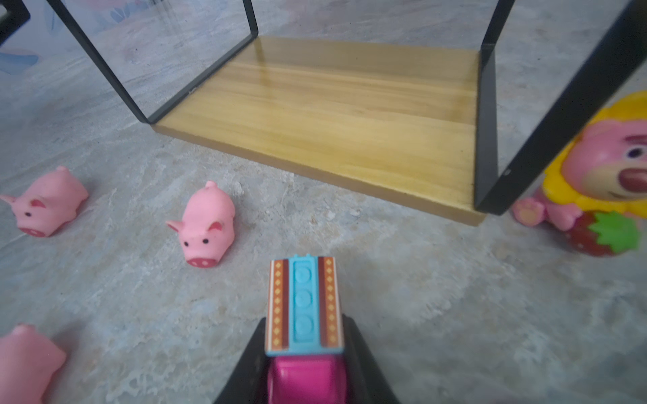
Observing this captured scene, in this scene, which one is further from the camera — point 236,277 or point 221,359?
point 236,277

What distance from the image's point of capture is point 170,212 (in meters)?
0.172

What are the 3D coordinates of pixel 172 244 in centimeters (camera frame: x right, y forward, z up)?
(-9.1, 15.5, -2.8)

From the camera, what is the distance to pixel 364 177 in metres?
0.154

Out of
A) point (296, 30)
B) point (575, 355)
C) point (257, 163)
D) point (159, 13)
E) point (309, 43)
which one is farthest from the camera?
point (159, 13)

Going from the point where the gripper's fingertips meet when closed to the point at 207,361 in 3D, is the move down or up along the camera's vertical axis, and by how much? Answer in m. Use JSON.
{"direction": "down", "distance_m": 0.024}

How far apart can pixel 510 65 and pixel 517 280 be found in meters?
0.223

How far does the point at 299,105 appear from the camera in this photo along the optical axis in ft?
0.693

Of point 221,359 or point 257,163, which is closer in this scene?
point 221,359

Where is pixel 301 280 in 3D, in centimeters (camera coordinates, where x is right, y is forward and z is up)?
(-0.2, 7.7, -2.5)

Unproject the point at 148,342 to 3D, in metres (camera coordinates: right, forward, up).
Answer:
(-0.084, 0.121, -0.071)

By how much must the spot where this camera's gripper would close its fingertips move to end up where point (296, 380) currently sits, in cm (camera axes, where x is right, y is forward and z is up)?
(-0.2, -2.8, 0.1)

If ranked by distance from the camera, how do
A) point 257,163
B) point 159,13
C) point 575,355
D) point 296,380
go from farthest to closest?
point 159,13 > point 257,163 > point 575,355 > point 296,380

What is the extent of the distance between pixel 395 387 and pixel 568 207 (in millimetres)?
118

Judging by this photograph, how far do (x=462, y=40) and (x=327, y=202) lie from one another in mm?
272

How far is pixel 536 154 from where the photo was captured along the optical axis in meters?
0.093

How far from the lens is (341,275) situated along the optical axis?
5.11 inches

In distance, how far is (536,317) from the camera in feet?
0.353

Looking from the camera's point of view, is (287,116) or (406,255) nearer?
(406,255)

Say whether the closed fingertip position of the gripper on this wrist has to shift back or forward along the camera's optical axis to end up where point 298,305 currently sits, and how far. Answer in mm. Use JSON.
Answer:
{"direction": "back", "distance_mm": 22}

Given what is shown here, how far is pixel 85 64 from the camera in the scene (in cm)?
37.2

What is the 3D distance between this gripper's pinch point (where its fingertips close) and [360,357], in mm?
33

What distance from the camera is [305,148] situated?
0.584 ft

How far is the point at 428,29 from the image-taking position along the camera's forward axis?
0.298 m

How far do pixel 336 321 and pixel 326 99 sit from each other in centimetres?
18.7

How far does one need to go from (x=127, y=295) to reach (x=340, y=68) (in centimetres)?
25.7

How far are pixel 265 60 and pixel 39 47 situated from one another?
0.513m
